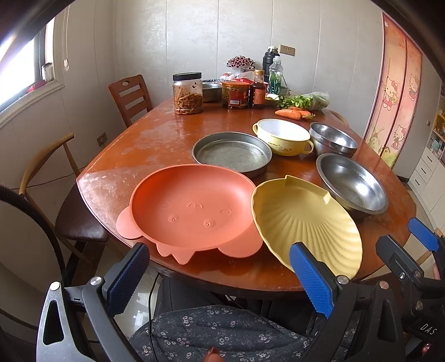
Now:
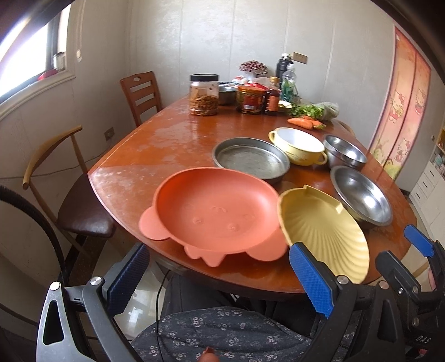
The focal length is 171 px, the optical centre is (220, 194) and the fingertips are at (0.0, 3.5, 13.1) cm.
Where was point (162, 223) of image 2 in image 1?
[136, 222]
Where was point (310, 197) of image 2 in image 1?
[292, 187]
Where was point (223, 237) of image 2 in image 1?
[198, 234]
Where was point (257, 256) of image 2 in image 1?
[229, 252]
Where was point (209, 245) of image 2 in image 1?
[183, 243]
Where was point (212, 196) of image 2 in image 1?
[188, 193]
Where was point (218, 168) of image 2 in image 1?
[195, 164]
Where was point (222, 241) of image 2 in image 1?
[196, 238]
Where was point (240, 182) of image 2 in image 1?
[217, 177]
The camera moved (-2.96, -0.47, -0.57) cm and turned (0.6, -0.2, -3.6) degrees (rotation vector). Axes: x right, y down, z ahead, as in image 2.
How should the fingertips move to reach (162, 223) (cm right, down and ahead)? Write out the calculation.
In image 1: (136, 222)
Lens distortion: too large to triangulate
Depth by eye ≈ 17.7 cm
Right of the camera ≈ -6.3 cm
Down from the camera ≈ 3.1 cm
Offset = (right, down, depth) - fingertips = (-6.3, 3.1, 17.7) - (0.0, 3.5, 13.1) = (-6.3, -0.4, 4.6) cm
Between the fingers? no
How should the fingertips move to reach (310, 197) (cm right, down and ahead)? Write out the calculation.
In image 1: (292, 187)
Lens distortion: too large to triangulate
Depth by eye ≈ 21.8 cm
Right of the camera ≈ 12.6 cm
Down from the camera ≈ 0.4 cm
Offset = (right, down, depth) - fingertips = (12.6, 0.4, 21.8) - (0.0, 3.5, 13.1) = (12.6, -3.1, 8.7) cm
Between the fingers? no
